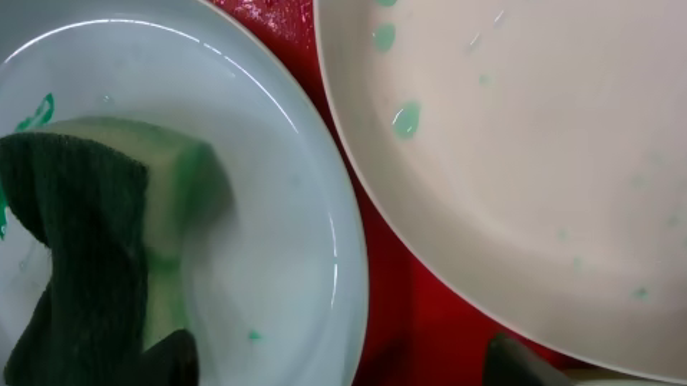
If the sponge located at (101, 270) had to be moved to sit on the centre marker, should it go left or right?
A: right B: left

A: right

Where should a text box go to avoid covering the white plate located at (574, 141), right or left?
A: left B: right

A: left

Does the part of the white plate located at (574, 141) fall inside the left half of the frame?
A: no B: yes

A: no

